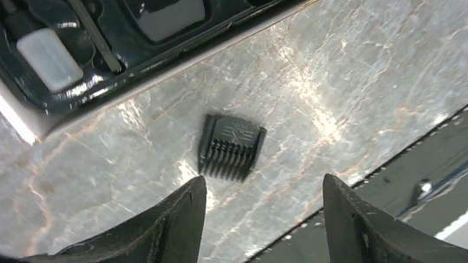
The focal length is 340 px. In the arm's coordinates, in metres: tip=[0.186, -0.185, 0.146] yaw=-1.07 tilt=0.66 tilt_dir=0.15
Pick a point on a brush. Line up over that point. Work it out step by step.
Brush: at (76, 3)
Spot straight below the gripper: (224, 122)
Gap right in the image: about -0.084 m
Gap up in the image: about 0.080 m
Image right, in the arm's axes = (cos(yaw), sin(yaw)) = (cos(-1.07), sin(-1.07)) = (0.480, -0.877)
Image up, in the arm's axes = (-sin(yaw), cos(yaw)) = (0.877, 0.480)
Move = gap right * image right + gap up * image up = -0.084 * (0.480, -0.877) + 0.080 * (0.877, 0.480) = (0.030, 0.112) m
Goal = tip + move = (0.186, -0.185) + (0.030, 0.112) = (0.216, -0.073) m
Distance to move = sqrt(0.030^2 + 0.112^2) = 0.116 m
Lined up to begin with (within 0.02 m)? 0.116 >= 0.02, so no
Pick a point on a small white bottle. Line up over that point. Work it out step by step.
Small white bottle: at (45, 59)
Spot straight below the gripper: (224, 122)
Gap right in the image: about -0.103 m
Gap up in the image: about 0.051 m
Image right, in the arm's axes = (cos(yaw), sin(yaw)) = (cos(-1.07), sin(-1.07)) = (0.480, -0.877)
Image up, in the arm's axes = (-sin(yaw), cos(yaw)) = (0.877, 0.480)
Move = gap right * image right + gap up * image up = -0.103 * (0.480, -0.877) + 0.051 * (0.877, 0.480) = (-0.005, 0.115) m
Goal = tip + move = (0.186, -0.185) + (-0.005, 0.115) = (0.181, -0.070) m
Distance to move = sqrt((-0.005)^2 + 0.115^2) = 0.115 m
Lined up to begin with (within 0.02 m)? 0.115 >= 0.02, so no
